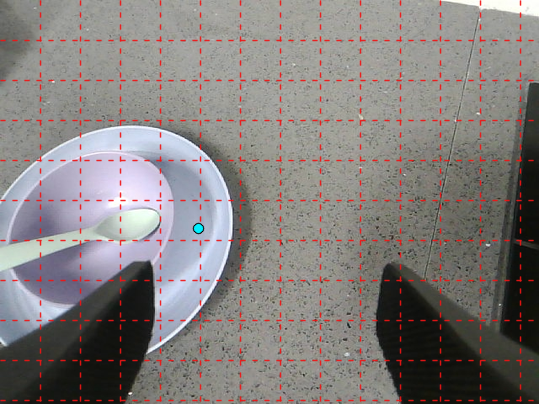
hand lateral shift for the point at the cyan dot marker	6 centimetres to the left
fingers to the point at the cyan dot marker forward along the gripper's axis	23 centimetres
